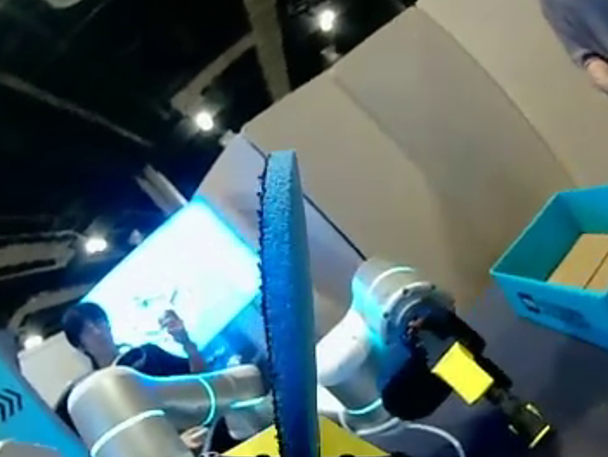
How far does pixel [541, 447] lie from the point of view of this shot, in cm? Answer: Maybe 40.0 cm.
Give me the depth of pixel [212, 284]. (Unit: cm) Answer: 189.1 cm from the camera.
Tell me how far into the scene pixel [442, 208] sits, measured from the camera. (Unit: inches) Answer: That's 81.3 in.
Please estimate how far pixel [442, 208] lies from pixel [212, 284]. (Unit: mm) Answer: Around 1391 mm, point to point.
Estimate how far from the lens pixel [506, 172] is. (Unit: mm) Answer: About 2052 mm.
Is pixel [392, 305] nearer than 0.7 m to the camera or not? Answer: Yep.
